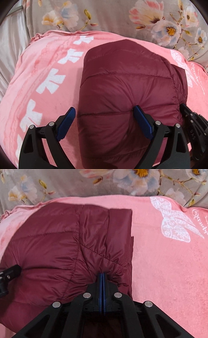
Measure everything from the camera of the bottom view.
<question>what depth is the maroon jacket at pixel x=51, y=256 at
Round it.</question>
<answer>11 cm</answer>
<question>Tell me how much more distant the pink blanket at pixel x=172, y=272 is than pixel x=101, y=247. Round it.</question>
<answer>4 cm</answer>
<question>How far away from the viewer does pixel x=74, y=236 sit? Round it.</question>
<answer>13 cm</answer>
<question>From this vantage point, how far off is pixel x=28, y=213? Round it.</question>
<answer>40 cm</answer>
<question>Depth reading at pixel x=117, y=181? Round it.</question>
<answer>34 cm</answer>
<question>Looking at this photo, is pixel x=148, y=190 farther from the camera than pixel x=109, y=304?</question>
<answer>Yes</answer>
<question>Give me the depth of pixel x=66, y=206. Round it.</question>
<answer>18 cm</answer>
